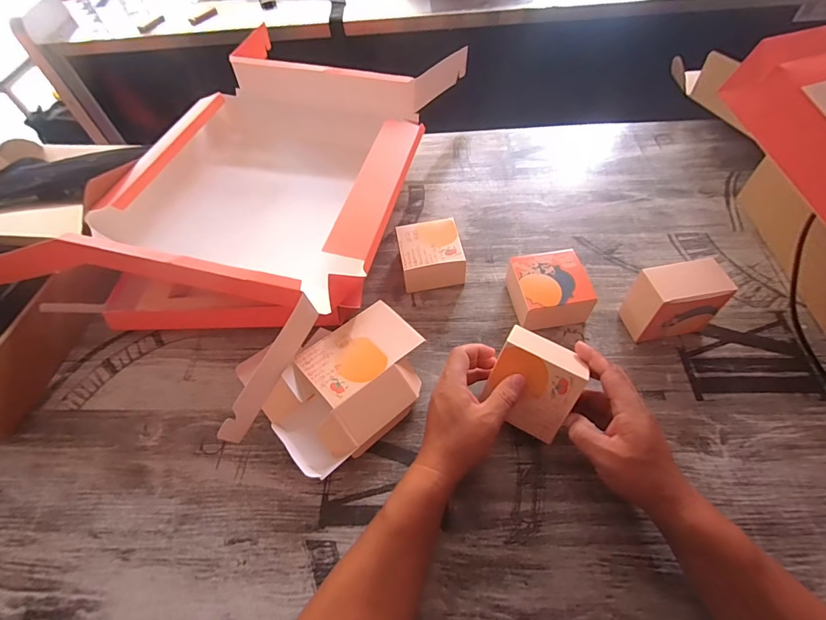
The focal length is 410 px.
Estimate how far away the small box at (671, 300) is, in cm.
49.3
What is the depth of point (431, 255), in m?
0.56
